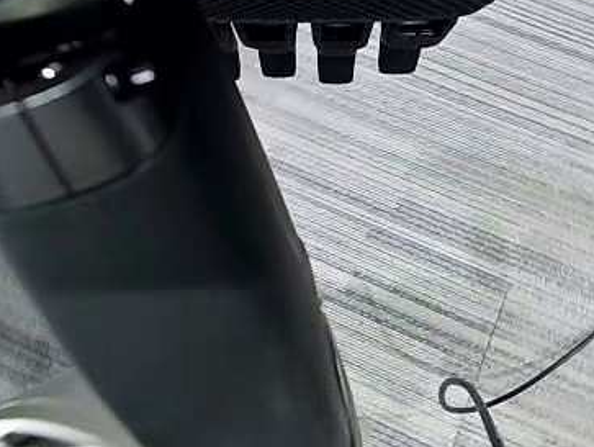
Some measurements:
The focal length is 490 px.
Give the depth of point column 161, row 159 relative to the camera.
A. 19.3 cm B. 5.6 cm C. 10.4 cm D. 35.6 cm
B. 5.6 cm

Please report the distance between the lens and point column 588, row 356.
A. 103.3 cm B. 58.6 cm
B. 58.6 cm

Give the depth of point column 531, row 349 relative to the camera.
A. 59.4 cm B. 100.6 cm
A. 59.4 cm

Given point column 297, row 379 and point column 581, row 251, return the one farther from the camera.
A. point column 297, row 379 B. point column 581, row 251
B. point column 581, row 251

Which of these two is further from the camera: point column 390, row 143, point column 67, row 90?
A. point column 67, row 90 B. point column 390, row 143
B. point column 390, row 143

